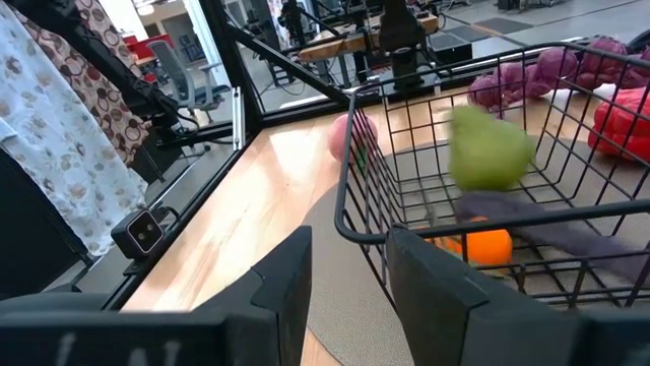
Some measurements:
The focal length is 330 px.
1. Should someone who says the pear @ (498, 164) appears right of the gripper in the wrist camera view be corrected?
no
2. If the camera had to face away from the pear @ (498, 164), which way would it rotate, left or right?
left
